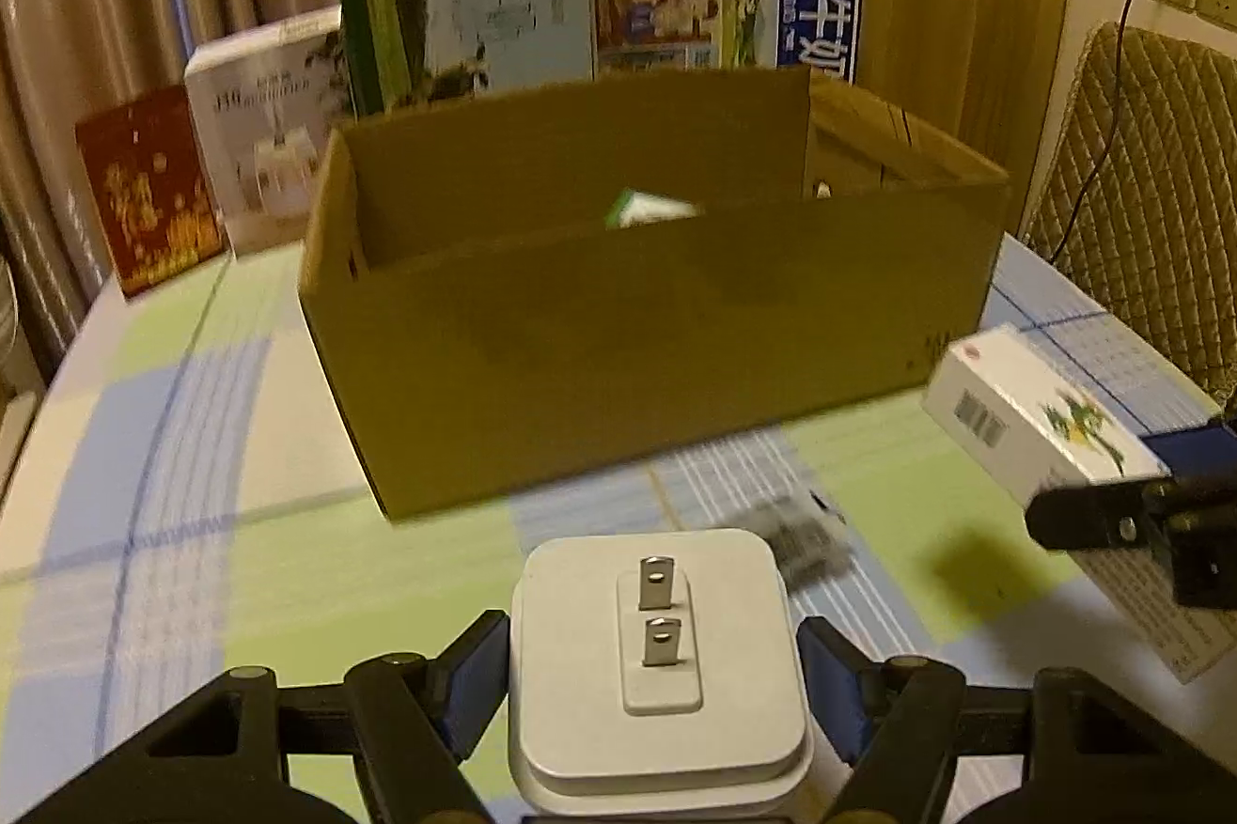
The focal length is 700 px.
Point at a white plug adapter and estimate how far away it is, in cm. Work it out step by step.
Position in the image: (657, 694)
Opposite edges: (510, 674), (800, 671)
Size in the image = sqrt((800 - 510)**2 + (674 - 671)**2) = 290 px
True size ~ 5.6 cm
Depth = focal length * true size / size in the image = 700 * 5.6 / 290 = 13.5 cm
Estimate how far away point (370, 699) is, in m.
0.09
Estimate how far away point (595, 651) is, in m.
0.13
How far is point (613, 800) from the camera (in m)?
0.12
